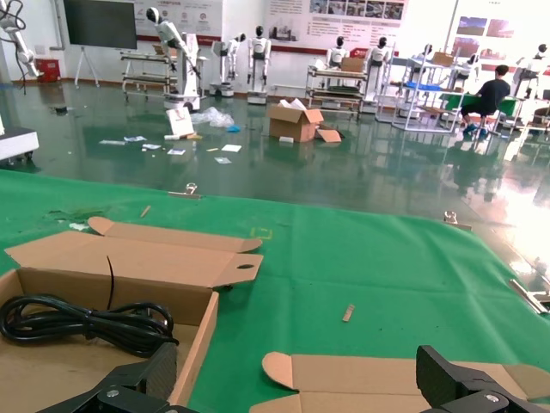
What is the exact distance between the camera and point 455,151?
4515 mm

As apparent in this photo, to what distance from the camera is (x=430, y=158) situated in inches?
163.23

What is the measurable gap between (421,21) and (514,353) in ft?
20.133

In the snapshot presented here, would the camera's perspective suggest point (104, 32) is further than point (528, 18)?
Yes

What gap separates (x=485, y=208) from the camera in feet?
9.794

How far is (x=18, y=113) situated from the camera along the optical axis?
4.187 meters

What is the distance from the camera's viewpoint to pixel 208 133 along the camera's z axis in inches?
164.41

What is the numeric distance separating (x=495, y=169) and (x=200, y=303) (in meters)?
4.583

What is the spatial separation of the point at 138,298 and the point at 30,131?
313.4cm

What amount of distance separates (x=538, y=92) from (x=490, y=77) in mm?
705

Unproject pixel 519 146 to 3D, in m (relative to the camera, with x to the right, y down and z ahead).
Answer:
(3.709, -0.949, 5.090)

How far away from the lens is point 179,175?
2942 millimetres

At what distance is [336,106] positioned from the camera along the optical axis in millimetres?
6059

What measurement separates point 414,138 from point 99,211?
5027 millimetres

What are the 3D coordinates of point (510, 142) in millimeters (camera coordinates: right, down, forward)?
(3745, -1062, 5329)

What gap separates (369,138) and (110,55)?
15.494 ft

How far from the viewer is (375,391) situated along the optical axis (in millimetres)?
334

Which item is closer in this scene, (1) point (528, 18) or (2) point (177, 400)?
(2) point (177, 400)

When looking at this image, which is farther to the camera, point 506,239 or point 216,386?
point 506,239

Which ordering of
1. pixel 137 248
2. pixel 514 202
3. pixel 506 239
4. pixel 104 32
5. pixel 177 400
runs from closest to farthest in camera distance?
pixel 177 400, pixel 137 248, pixel 506 239, pixel 514 202, pixel 104 32

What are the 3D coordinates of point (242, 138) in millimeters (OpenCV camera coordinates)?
(-417, -855, 4131)

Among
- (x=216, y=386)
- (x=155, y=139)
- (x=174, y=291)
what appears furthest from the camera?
(x=155, y=139)

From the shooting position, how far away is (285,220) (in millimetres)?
680
